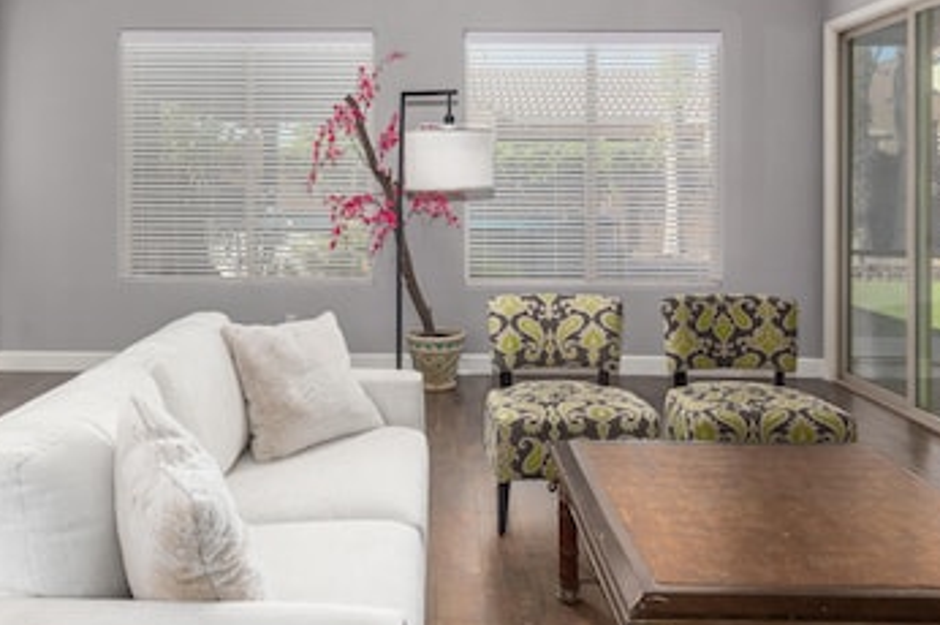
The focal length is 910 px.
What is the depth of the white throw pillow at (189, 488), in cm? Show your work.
Edges: (138, 392), (203, 602)
Real span ≈ 33.2 cm
Apparent span = √((203 - 138)² + (602 - 392)²) = 220 px
Distance from the camera = focal length × real span / apparent span = 910 × 33.2 / 220 = 137.3 cm
